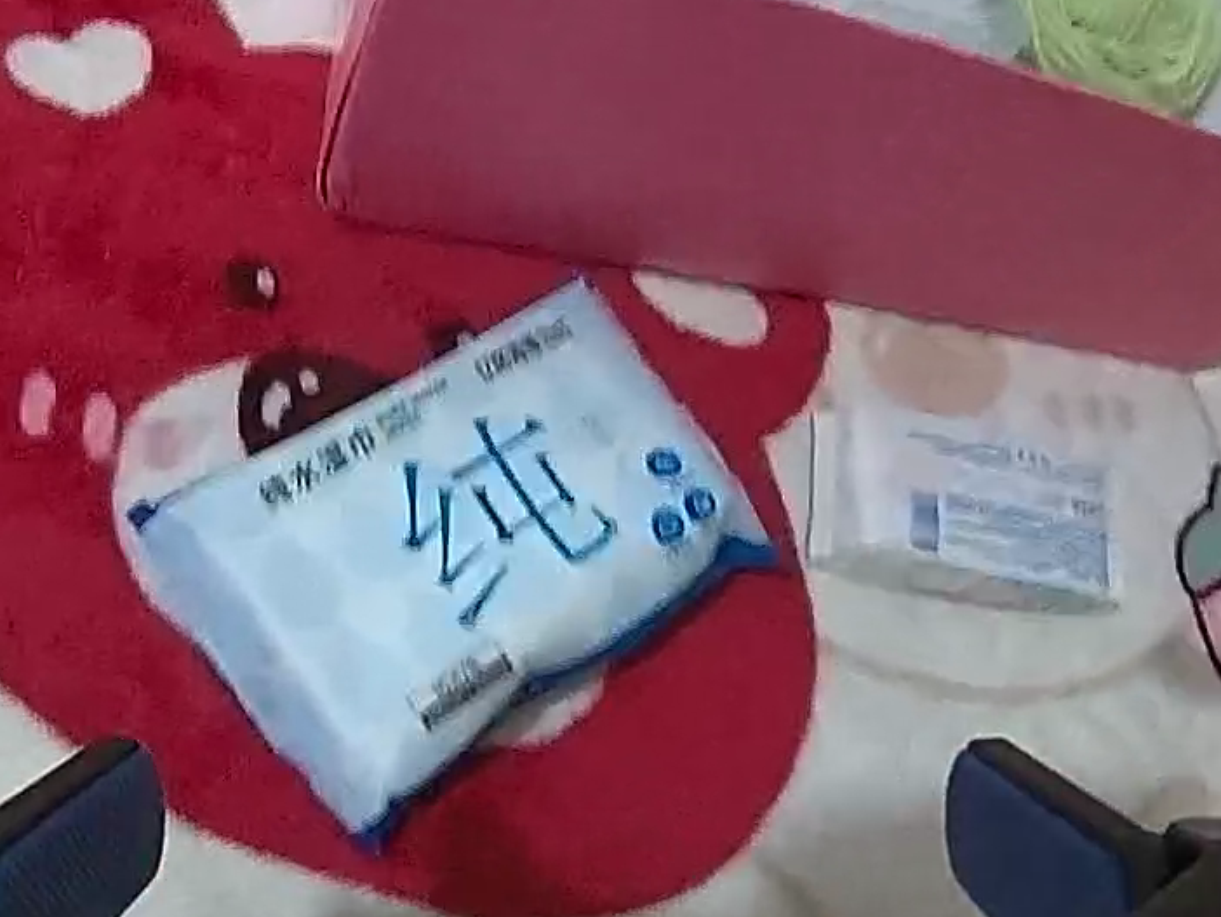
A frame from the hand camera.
**Question:** Suppose the small white packet at (920, 502) and the blue-and-white wipes pack trade spots. Would the small white packet at (920, 502) then be the one farther left in the image?
a. no
b. yes
**Answer:** b

**Question:** If this photo were rotated 90 degrees clockwise, would the small white packet at (920, 502) be below or above the blue-and-white wipes pack?
a. below
b. above
**Answer:** a

